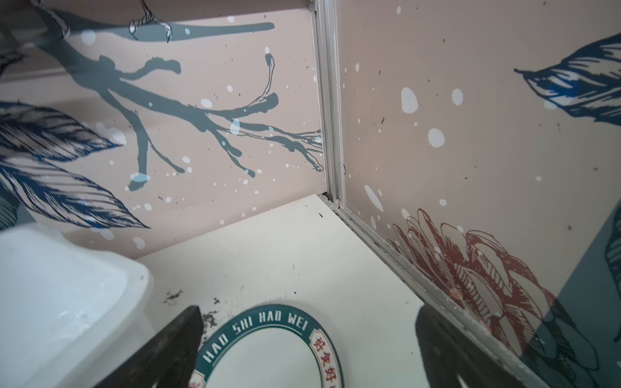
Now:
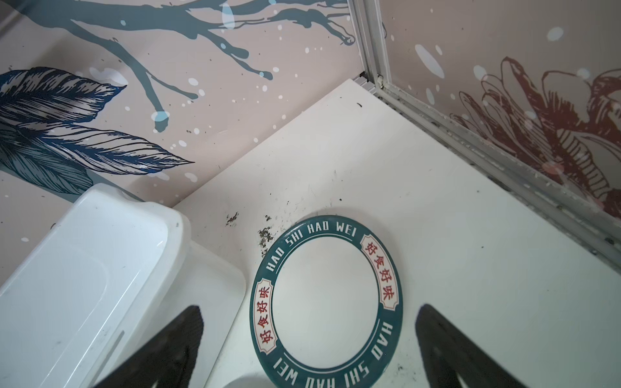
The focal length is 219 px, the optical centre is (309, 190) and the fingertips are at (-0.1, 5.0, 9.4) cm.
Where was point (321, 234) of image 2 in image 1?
[272, 324]
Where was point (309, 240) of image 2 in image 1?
[258, 329]
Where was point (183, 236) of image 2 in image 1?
[145, 291]
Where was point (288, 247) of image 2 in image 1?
[234, 335]
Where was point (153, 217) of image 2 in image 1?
[110, 266]
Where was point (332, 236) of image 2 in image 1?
[283, 328]
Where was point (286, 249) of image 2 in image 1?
[231, 337]
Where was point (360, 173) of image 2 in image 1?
[316, 271]
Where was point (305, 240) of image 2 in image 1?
[253, 329]
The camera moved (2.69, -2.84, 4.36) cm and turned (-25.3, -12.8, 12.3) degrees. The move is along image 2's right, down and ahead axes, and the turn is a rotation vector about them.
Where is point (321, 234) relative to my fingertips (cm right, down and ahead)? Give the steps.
Same point in image 1: (272, 324)
Lens distortion: small, but non-square pixels can throw off triangulation
Depth ≈ 29.2 cm
Right of the camera ≈ 1.6 cm
Down from the camera ≈ 5.5 cm
Offset = (right, down, depth) − fingertips = (1.6, 5.5, 29.2) − (-0.1, 5.0, 9.4) = (1.7, 0.5, 19.8) cm
Would closing now pinch that exact spot? no
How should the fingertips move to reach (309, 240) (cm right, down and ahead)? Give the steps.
Same point in image 1: (258, 329)
Lens distortion: small, but non-square pixels can throw off triangulation
Depth ≈ 29.7 cm
Right of the camera ≈ 0.0 cm
Down from the camera ≈ 6.3 cm
Offset = (right, down, depth) − fingertips = (0.0, 6.3, 29.7) − (-0.1, 5.0, 9.4) = (0.1, 1.3, 20.3) cm
Would closing now pinch that exact spot? no
